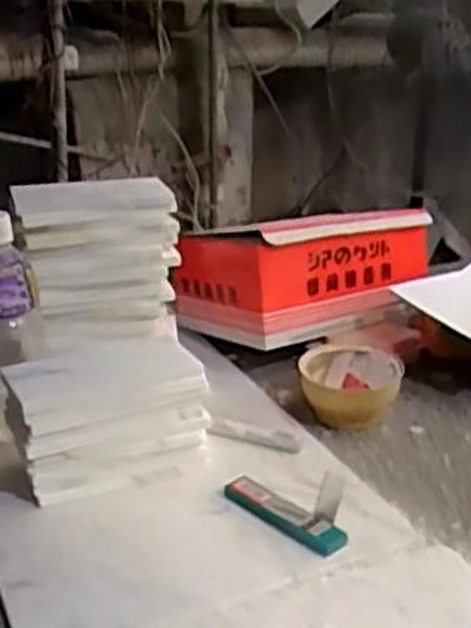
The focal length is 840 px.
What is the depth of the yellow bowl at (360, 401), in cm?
82.9
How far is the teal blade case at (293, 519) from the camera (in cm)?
65.4
